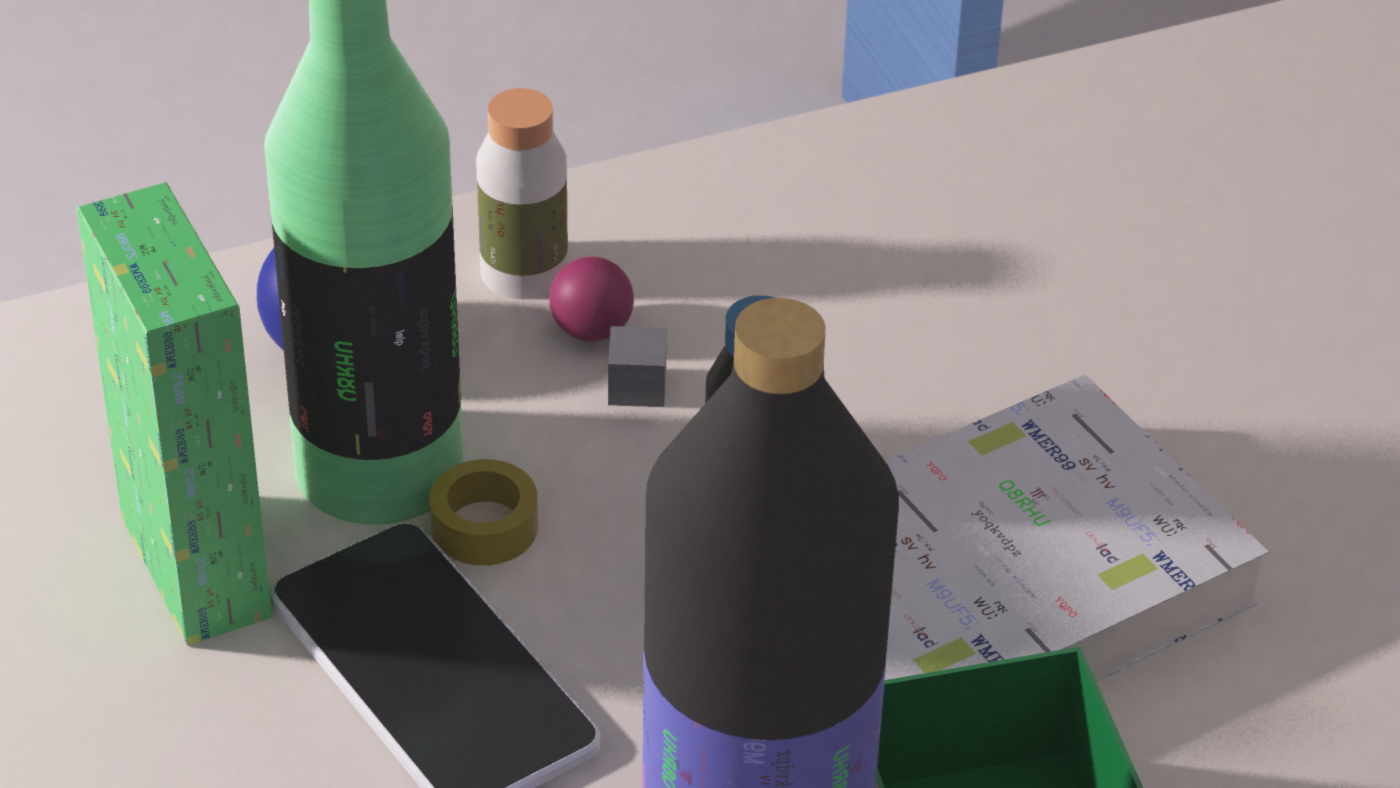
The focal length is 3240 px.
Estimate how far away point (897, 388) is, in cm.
150.8
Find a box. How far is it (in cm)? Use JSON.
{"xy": [177, 410], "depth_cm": 129.2}
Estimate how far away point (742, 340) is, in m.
1.06
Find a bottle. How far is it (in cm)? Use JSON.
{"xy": [768, 576], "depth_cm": 109.1}
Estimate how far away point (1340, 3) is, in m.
1.74
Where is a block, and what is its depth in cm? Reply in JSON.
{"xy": [637, 366], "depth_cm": 147.9}
